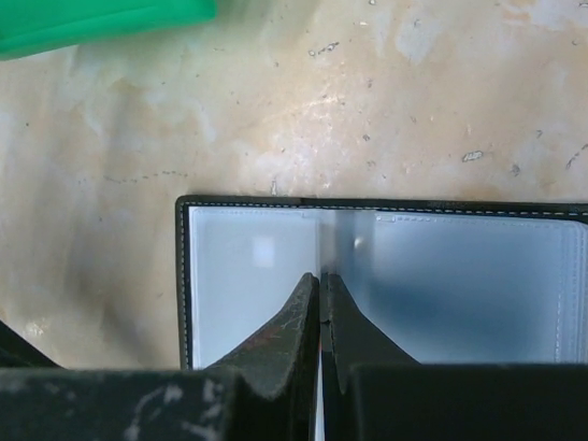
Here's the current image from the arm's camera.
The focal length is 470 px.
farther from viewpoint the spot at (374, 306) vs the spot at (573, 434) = spot at (374, 306)
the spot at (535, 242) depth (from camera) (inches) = 4.9
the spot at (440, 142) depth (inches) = 5.5
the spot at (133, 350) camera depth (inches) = 8.6
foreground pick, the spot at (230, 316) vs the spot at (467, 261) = spot at (467, 261)
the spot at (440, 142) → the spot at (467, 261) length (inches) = 1.5
